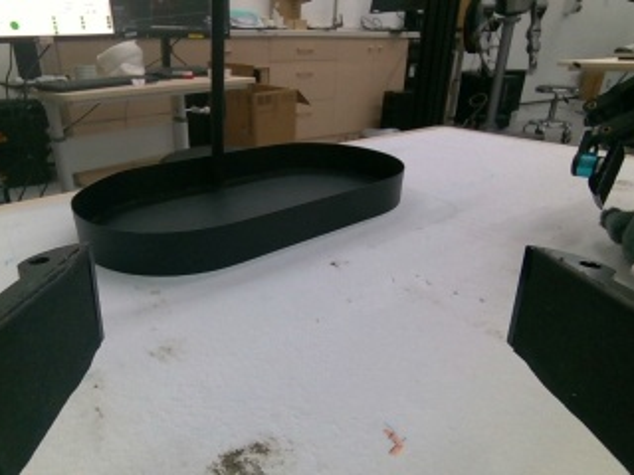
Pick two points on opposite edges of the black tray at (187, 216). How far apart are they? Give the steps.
Real span ≈ 25.4 cm
Edges: (80, 234), (401, 182)
Span in the image = √((401 - 80)² + (234 - 182)²) = 325 px
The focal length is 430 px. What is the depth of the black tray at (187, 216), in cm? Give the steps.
Distance from the camera = focal length · real span / span in the image = 430 · 25.4 / 325 = 33.6 cm
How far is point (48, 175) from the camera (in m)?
2.608
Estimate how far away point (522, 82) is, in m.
3.669
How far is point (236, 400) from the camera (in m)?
0.177
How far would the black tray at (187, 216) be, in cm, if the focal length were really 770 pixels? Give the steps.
Distance from the camera = focal length · real span / span in the image = 770 · 25.4 / 325 = 60.2 cm
